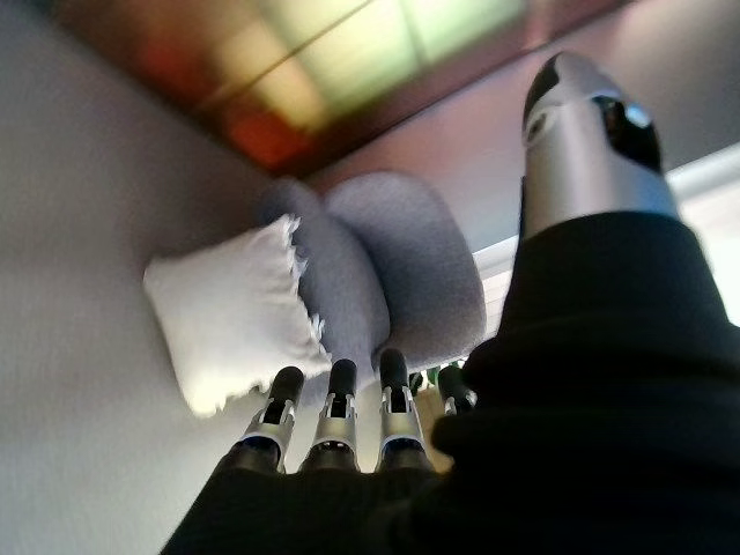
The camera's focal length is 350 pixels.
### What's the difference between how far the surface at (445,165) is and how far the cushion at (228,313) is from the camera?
0.82 m

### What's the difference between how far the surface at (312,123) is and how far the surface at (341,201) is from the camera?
0.41 m

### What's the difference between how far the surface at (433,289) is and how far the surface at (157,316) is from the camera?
0.50 m

